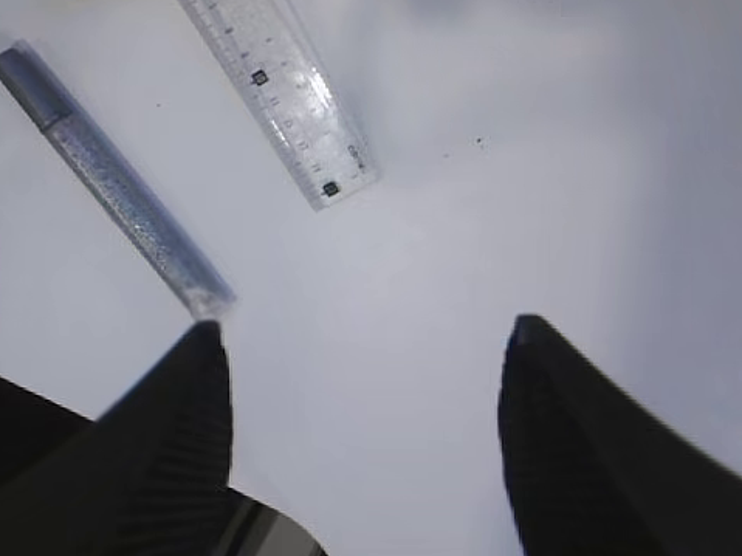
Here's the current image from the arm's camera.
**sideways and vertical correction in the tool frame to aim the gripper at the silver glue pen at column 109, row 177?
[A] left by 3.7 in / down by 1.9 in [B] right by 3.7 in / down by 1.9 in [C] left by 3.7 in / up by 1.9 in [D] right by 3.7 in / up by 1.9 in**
A

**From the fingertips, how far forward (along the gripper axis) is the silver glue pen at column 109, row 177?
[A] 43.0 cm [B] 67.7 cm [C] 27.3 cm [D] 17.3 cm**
D

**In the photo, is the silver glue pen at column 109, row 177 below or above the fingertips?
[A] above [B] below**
A

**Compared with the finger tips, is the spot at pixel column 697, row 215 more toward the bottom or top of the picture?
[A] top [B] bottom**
A

